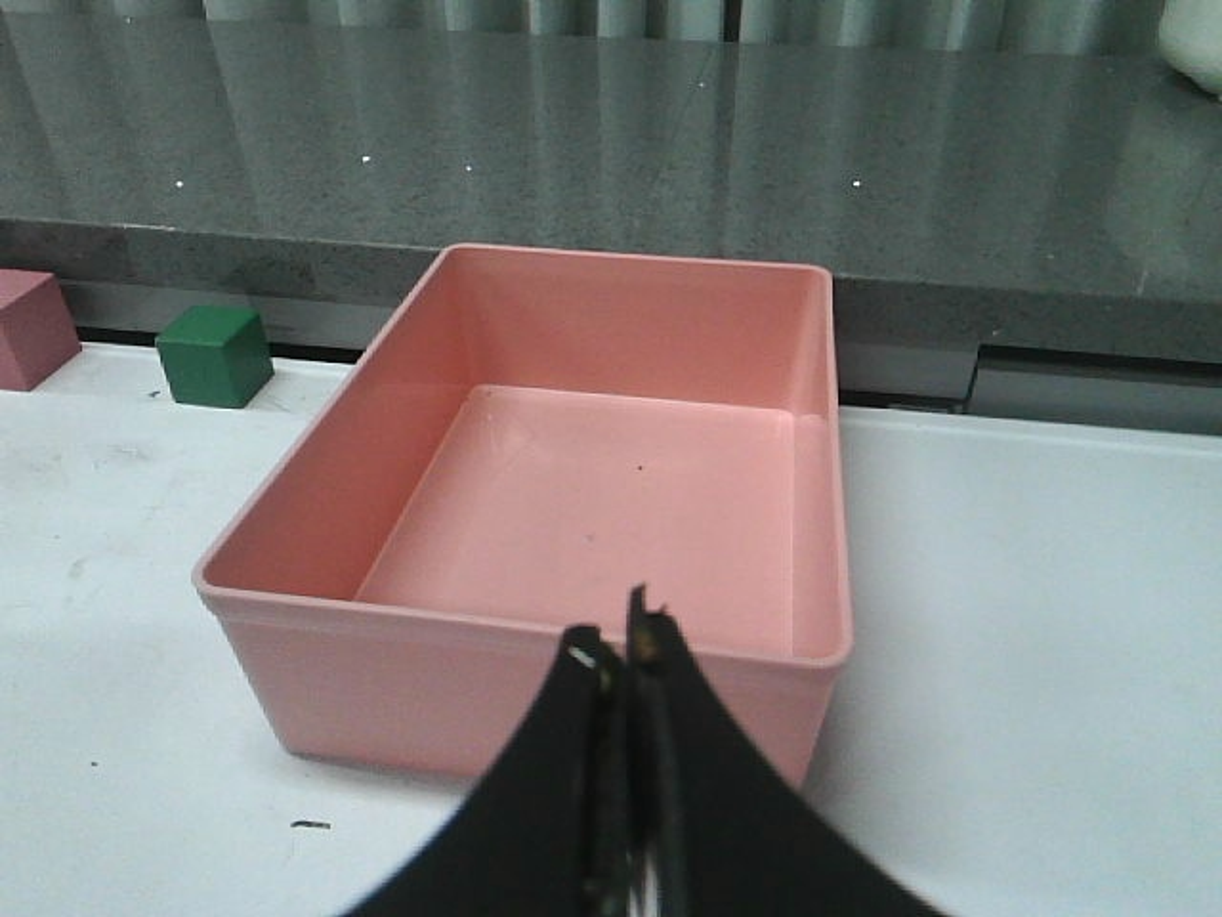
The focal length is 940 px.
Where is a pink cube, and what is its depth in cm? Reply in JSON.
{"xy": [41, 342], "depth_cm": 65.0}
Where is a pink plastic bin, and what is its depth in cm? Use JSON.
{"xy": [569, 428], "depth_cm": 59.8}
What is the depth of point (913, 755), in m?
0.403
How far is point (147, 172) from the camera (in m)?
0.722
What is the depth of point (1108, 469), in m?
0.568
